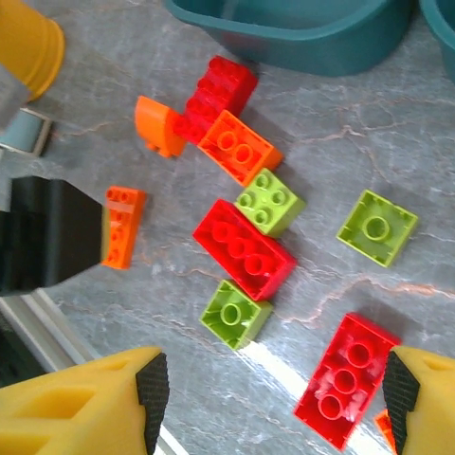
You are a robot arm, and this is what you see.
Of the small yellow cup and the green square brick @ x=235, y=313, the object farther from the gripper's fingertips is the small yellow cup.
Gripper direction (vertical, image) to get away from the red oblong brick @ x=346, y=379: up.
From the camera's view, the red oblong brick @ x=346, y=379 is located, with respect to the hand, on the right.
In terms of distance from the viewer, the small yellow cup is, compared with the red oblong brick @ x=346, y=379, farther.
